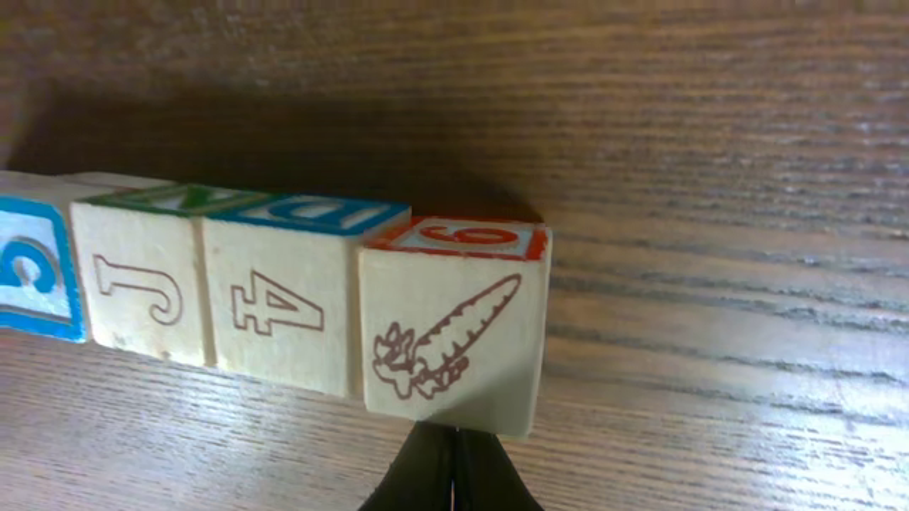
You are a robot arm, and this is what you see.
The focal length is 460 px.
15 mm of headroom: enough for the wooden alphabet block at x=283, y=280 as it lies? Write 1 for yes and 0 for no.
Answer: 0
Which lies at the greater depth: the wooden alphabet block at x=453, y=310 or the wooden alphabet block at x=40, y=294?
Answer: The wooden alphabet block at x=40, y=294.
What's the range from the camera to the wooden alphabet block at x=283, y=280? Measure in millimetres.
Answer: Roughly 79 mm.
